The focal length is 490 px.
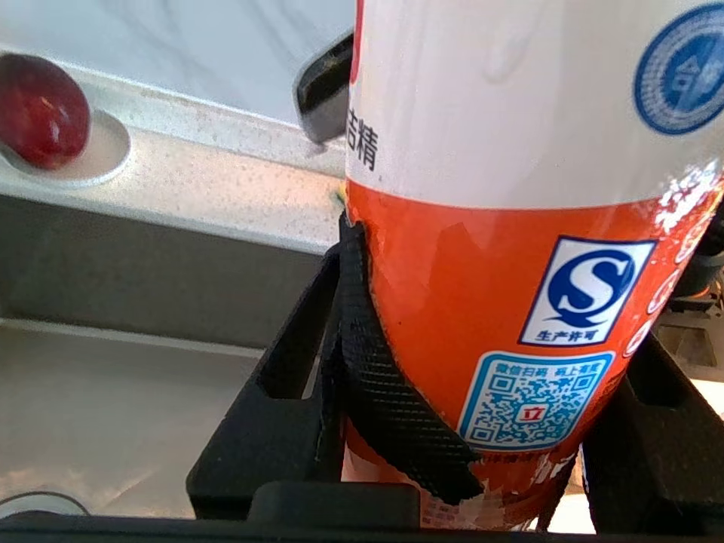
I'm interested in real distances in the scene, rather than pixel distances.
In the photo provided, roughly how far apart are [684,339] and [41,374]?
74.2 centimetres

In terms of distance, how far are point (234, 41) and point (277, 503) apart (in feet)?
1.43

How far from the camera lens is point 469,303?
67 mm

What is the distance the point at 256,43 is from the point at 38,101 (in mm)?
172

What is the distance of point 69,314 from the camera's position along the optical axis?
0.54 meters

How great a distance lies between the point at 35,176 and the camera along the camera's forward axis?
41.9 cm

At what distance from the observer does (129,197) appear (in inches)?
17.48

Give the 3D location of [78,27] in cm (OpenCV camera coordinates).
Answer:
(-22.6, -19.6, 41.7)

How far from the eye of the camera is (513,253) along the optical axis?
62 mm

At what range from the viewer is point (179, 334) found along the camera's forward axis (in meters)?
0.57

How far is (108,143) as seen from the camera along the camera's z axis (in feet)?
1.52

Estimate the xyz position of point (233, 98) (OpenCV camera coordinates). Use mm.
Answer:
(-117, -160, 466)

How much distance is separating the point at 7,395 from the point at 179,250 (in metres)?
0.25

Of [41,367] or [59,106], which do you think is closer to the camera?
[59,106]

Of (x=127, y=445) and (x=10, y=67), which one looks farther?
(x=127, y=445)

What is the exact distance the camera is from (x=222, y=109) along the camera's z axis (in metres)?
0.47

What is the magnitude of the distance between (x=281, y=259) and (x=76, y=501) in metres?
0.31

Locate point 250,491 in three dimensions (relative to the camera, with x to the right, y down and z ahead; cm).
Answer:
(-1.6, 3.1, 7.0)

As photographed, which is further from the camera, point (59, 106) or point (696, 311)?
point (696, 311)

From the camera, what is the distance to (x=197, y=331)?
56.8 cm

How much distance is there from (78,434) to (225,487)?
1.822 feet
